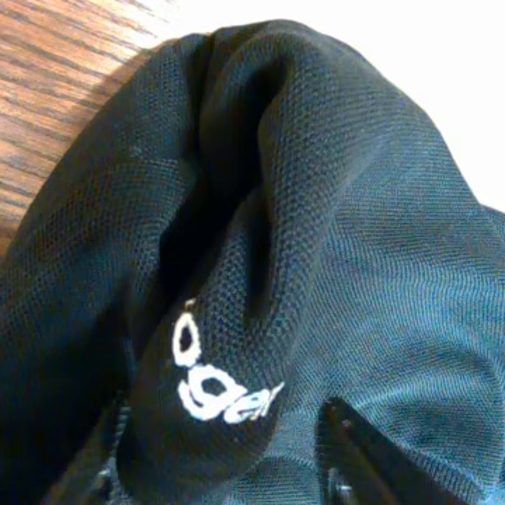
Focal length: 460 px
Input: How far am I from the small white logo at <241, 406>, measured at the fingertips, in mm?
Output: 31 mm
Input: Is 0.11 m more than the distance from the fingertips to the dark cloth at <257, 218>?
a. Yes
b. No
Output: a
